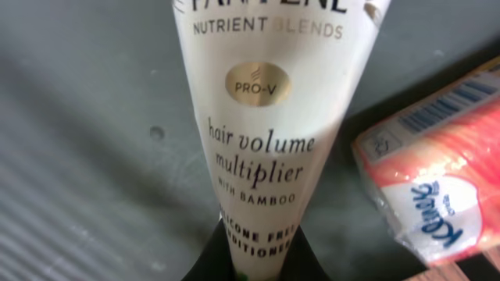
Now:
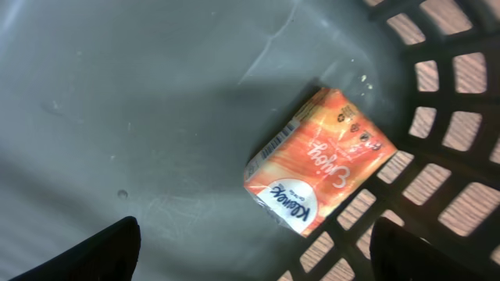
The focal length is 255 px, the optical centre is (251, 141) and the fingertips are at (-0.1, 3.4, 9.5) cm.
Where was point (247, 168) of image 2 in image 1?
[366, 141]
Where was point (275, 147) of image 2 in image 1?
[443, 116]
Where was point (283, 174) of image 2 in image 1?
[450, 167]
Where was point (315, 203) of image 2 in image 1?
[477, 225]
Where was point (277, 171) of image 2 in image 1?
[442, 159]
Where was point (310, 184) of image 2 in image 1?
[479, 194]
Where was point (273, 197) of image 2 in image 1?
[412, 199]
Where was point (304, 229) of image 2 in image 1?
[438, 258]
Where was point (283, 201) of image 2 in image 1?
[426, 210]
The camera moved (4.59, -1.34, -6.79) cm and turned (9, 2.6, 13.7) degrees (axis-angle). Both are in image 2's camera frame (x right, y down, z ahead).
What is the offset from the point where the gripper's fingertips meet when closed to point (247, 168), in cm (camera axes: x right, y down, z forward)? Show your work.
In image 1: (366, 141)
Lens distortion: small
With the camera's turn undone = (366, 141) rotated by (-9, -2.6, -13.7) degrees = (354, 155)
Parallax in x = 354 − 247 = 107 px
Pixels from centre = 354 − 251 = 103 px
Depth = (focal length × move right − pixels from centre × move ahead) ÷ parallax = (255 × 4.59 − 103 × (-6.79)) ÷ 107 = (1170.45 − (-699.37)) ÷ 107 = 1869.82 ÷ 107 = 17.5 cm
Right of the camera = (x − centre x) × depth ÷ focal length = (247 − 251) × 17.5 ÷ 255 = -0.3 cm
Down from the camera = (y − centre y) × depth ÷ focal length = (168 − 141) × 17.5 ÷ 255 = 1.9 cm
Offset = (right, down, depth) − fingertips = (-0.3, 1.9, 17.5) − (-0.1, 3.4, 9.5) = (-0.2, -1.5, 8.0) cm
Between the fingers? no
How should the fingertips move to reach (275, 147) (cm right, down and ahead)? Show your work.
In image 1: (443, 116)
Lens distortion: small
With the camera's turn undone = (443, 116) rotated by (-9, -2.6, -13.7) degrees = (417, 115)
Parallax in x = 417 − 275 = 142 px
Pixels from centre = 417 − 251 = 166 px
Depth = (focal length × move right − pixels from centre × move ahead) ÷ parallax = (255 × 4.59 − 166 × (-6.79)) ÷ 142 = (1170.45 − (-1127.14)) ÷ 142 = 2297.59 ÷ 142 = 16.2 cm
Right of the camera = (x − centre x) × depth ÷ focal length = (275 − 251) × 16.2 ÷ 255 = 1.5 cm
Down from the camera = (y − centre y) × depth ÷ focal length = (147 − 141) × 16.2 ÷ 255 = 0.4 cm
Offset = (right, down, depth) − fingertips = (1.5, 0.4, 16.2) − (-0.1, 3.4, 9.5) = (1.6, -3.0, 6.7) cm
Between the fingers? no
